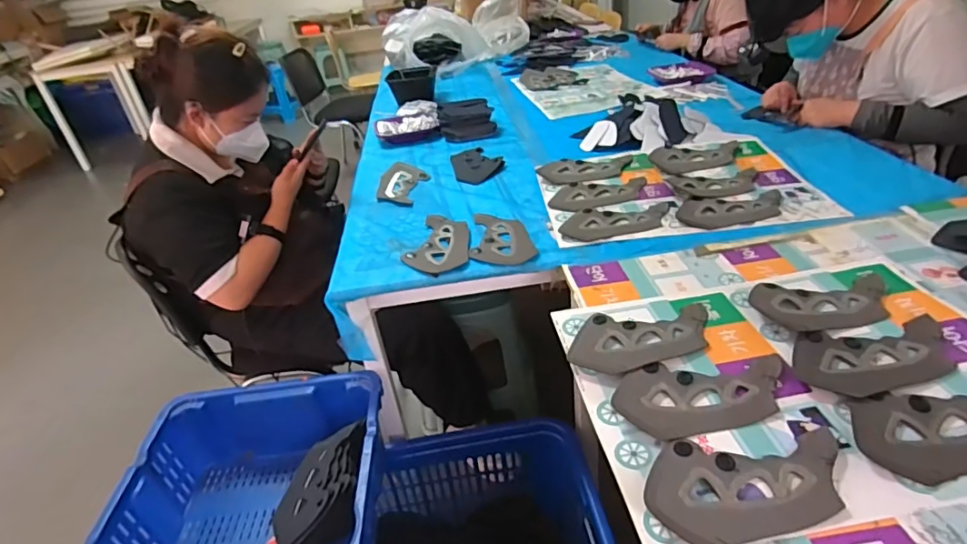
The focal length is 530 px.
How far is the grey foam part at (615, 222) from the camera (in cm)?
102.6
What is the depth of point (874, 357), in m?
0.66
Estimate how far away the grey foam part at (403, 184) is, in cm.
132.0
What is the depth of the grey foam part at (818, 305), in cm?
76.6
